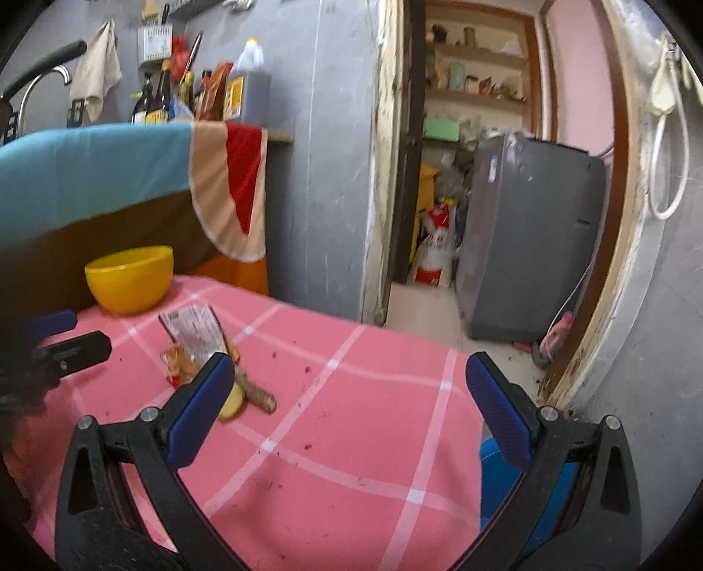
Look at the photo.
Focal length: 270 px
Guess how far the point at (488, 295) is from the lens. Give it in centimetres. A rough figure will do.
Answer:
93
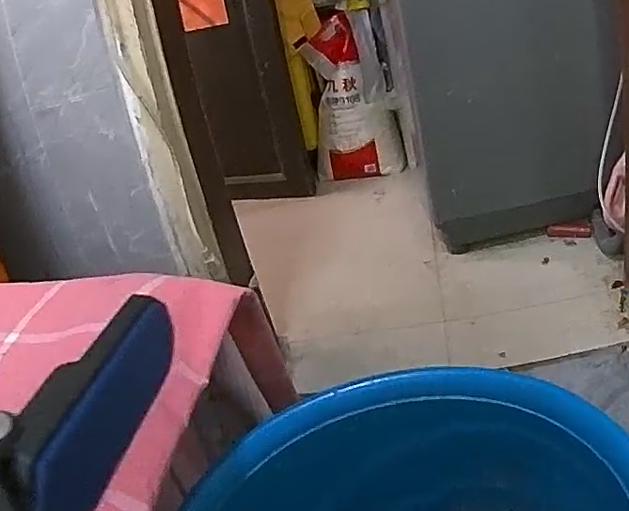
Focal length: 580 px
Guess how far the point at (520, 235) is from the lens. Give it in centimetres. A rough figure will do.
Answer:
119
